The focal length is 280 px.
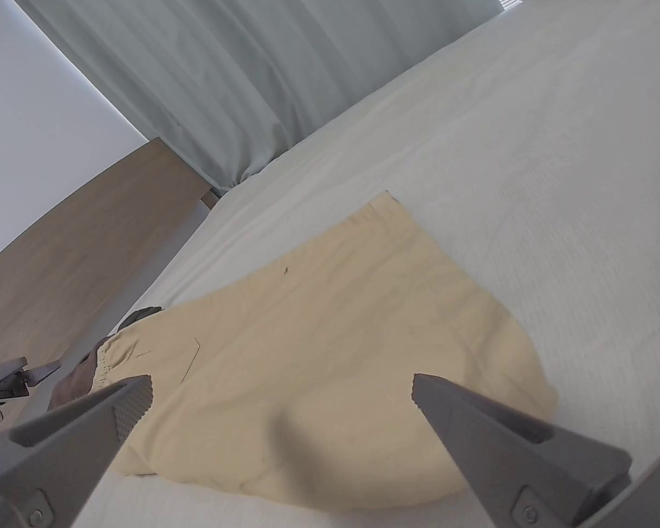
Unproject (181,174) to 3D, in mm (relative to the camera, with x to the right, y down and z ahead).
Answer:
(-718, -432, 1195)

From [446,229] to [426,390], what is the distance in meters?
0.147

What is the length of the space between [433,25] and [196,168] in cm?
118.7

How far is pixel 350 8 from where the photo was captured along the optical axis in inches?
28.13

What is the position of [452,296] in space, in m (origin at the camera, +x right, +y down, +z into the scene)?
(0.072, 0.020, 0.162)

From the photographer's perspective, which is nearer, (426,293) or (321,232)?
(426,293)

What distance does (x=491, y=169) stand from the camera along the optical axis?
0.706 ft

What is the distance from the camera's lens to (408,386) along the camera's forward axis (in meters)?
0.140

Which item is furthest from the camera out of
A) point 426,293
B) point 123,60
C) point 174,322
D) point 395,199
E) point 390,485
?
point 123,60

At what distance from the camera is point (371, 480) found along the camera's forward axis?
0.111 meters

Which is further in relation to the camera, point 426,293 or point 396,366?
point 426,293

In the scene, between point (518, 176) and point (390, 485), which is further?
point (518, 176)

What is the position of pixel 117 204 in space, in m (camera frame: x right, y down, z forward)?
(-0.856, -0.233, 0.914)

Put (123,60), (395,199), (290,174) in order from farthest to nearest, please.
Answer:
(123,60), (290,174), (395,199)

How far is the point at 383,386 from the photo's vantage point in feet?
0.481

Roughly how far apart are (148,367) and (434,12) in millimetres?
1177

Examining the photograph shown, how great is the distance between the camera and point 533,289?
0.434ft

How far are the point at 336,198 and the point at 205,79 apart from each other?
1.019 metres

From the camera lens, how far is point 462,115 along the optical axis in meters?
0.319

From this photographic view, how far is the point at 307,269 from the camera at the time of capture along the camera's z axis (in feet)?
0.921

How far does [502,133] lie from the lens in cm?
23.7

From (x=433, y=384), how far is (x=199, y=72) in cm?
130.9

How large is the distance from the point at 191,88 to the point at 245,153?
38.6 cm
